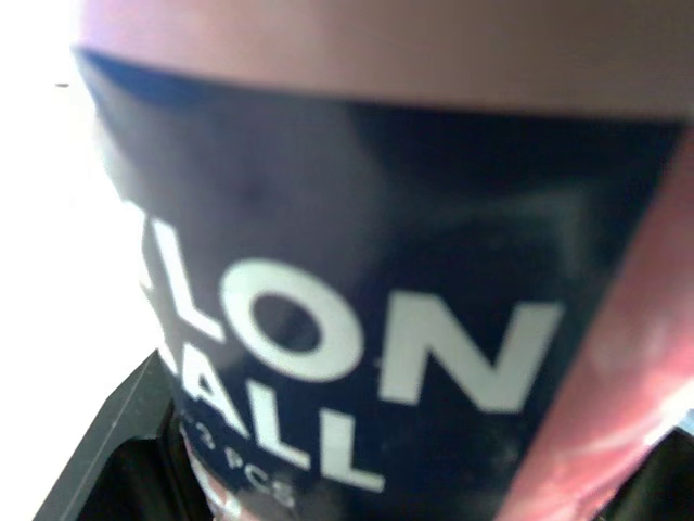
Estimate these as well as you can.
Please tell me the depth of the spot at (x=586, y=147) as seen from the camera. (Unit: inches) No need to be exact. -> 1 inch
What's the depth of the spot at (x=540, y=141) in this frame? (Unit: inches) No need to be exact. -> 1 inch
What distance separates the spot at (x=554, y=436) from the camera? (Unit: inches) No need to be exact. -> 2 inches
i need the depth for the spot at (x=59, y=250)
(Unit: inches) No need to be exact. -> 6 inches
